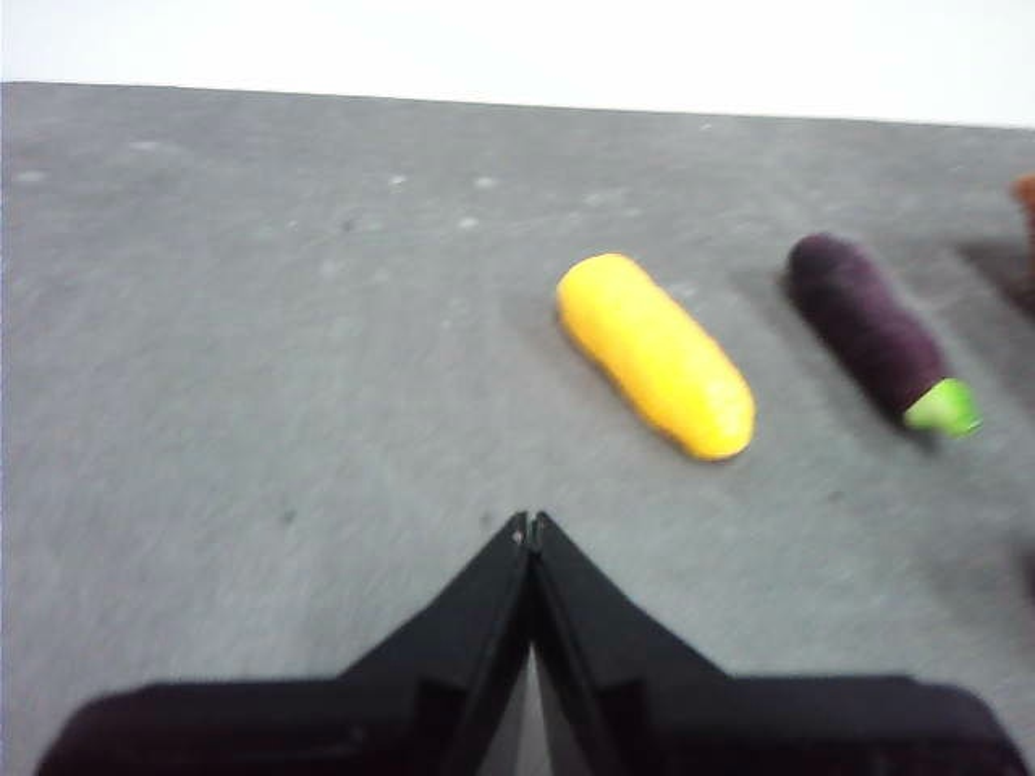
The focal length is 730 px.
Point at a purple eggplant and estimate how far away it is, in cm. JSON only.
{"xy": [843, 295], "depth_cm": 38.6}
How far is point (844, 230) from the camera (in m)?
0.527
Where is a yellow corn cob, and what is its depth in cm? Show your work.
Position in the image: (631, 327)
Opposite edges: (623, 392), (694, 321)
Span in the image = sqrt((694 - 623)^2 + (392 - 321)^2) = 100 px
True span ≈ 4.6 cm
Distance = focal length * true span / span in the image = 730 * 4.6 / 100 = 33.6 cm
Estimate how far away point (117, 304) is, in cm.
36.9
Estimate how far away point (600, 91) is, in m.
0.691
